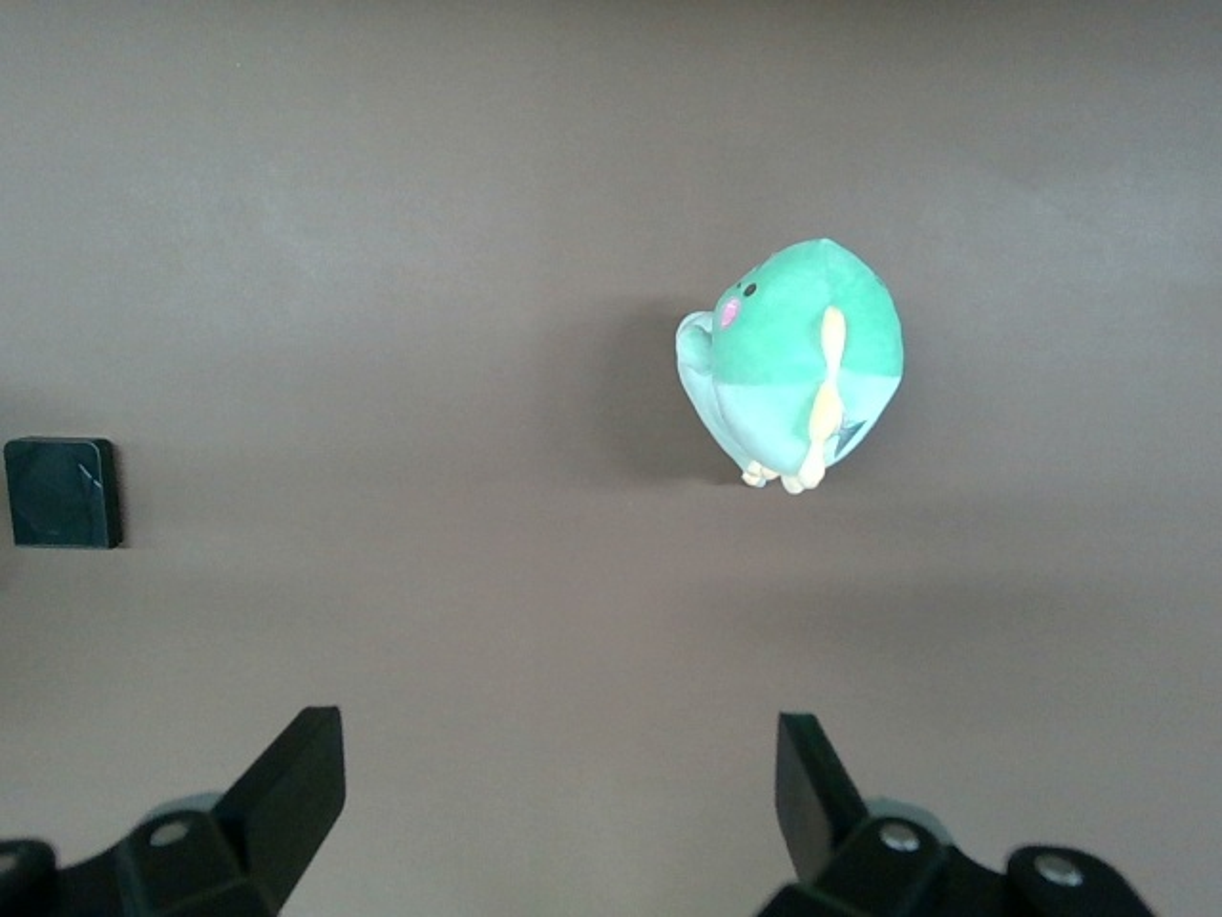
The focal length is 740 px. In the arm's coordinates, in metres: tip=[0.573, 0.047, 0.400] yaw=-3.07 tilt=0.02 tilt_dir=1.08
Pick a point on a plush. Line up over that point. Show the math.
Plush: pixel (791, 371)
Going straight down, the gripper lands at: (602, 469)
Offset right in the image ≈ 0.102 m
Offset up in the image ≈ 0.075 m
Image right, in the arm's axes = (cos(yaw), sin(yaw)) = (cos(-3.07), sin(-3.07)) = (-0.997, -0.072)
Image up, in the arm's axes = (-sin(yaw), cos(yaw)) = (0.072, -0.997)
Move = offset right × image right + offset up × image up = 0.102 × (-0.997, -0.072) + 0.075 × (0.072, -0.997) = (-0.096, -0.082) m
Target = tip + move = (0.573, 0.047) + (-0.096, -0.082) = (0.477, -0.035) m
Length of the move = √((-0.096)² + (-0.082)²) = 0.126 m
Lined up to begin with (within 0.02 m)? 0.126 ≥ 0.02, so no
